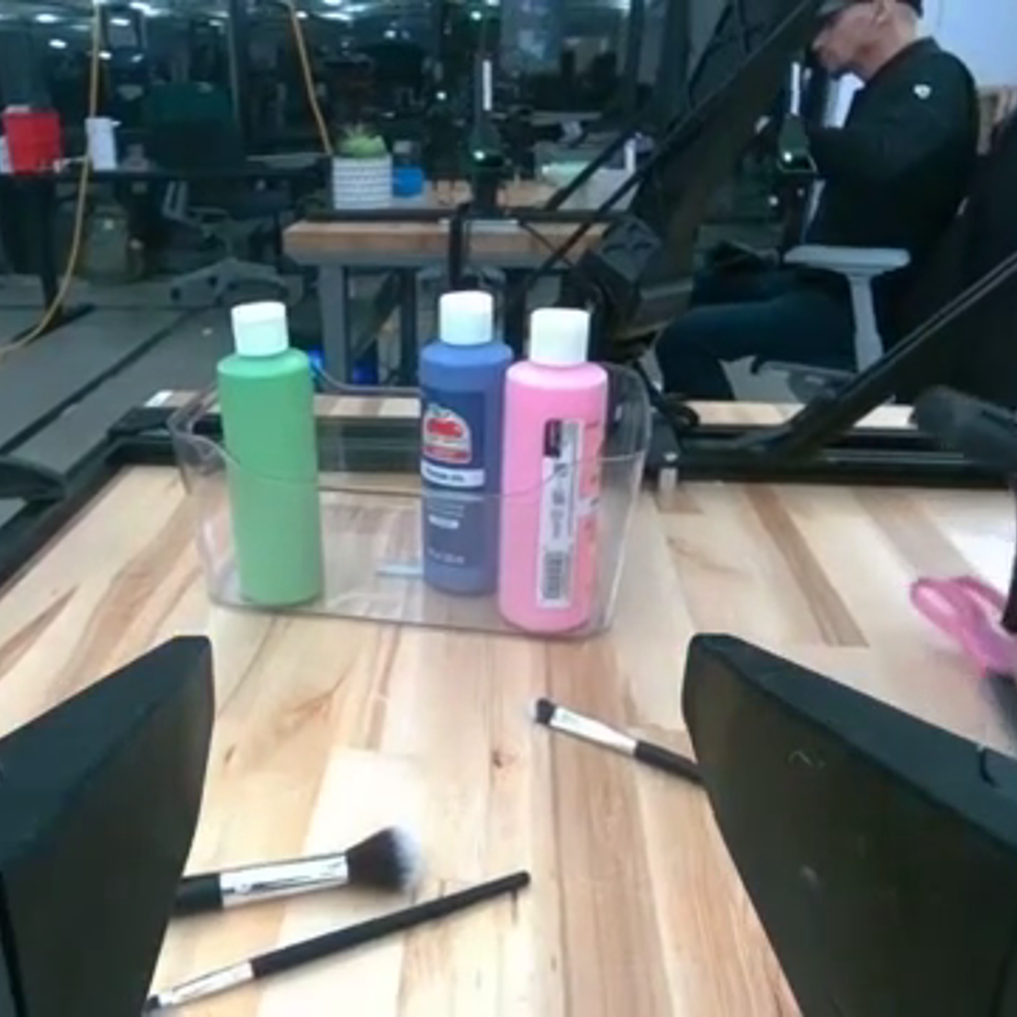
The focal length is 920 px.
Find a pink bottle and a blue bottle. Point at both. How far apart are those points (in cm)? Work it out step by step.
Pink bottle: at (555, 405), depth ≈ 41.6 cm
Blue bottle: at (467, 363), depth ≈ 44.3 cm
Gap in the image plane ≈ 4.4 cm
Depth gap = 44.3 − 41.6 = 2.7 cm
Total distance = √(gap in the image plane² + depth gap²) = √(4.4² + 2.7²) = 5.2 cm
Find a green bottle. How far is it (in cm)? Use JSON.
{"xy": [266, 371], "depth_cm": 45.9}
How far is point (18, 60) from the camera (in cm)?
434.1
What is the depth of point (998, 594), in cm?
50.9
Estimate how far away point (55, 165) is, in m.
3.644
